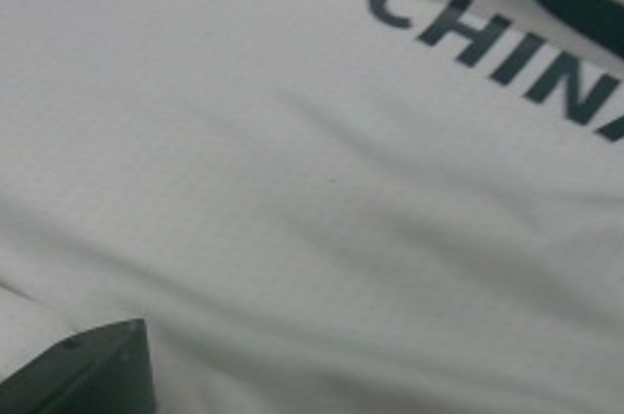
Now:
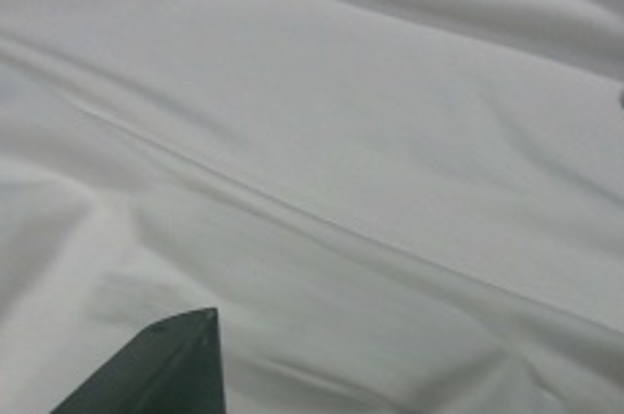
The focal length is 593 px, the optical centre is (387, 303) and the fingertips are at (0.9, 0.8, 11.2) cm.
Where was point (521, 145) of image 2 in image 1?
[234, 59]
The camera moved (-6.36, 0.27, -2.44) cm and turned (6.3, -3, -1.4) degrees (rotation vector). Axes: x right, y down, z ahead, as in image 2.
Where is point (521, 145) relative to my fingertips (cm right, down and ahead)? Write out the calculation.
In image 1: (234, 59)
Lens distortion: small
Corrected for the turn = (234, 59) rotated by (-6.3, 3, 1.4) degrees = (277, 131)
Parallax in x = 277 - 521 = -244 px
Pixels from centre = 277 - 387 = -110 px
Depth = (focal length × move right - pixels from centre × move ahead) / parallax = (593 × (-6.36) - (-110) × (-2.44)) / (-244) = (-3771.48 - 268.4) / (-244) = -4039.88 / (-244) = 16.6 cm
Right of the camera = (x - centre x) × depth / focal length = (521 - 387) × 16.6 / 593 = 3.8 cm
Down from the camera = (y - centre y) × depth / focal length = (145 - 303) × 16.6 / 593 = -4.4 cm
Offset = (right, down, depth) - fingertips = (3.8, -4.4, 16.6) - (0.9, 0.8, 11.2) = (2.9, -5.2, 5.4) cm
Between the fingers? no
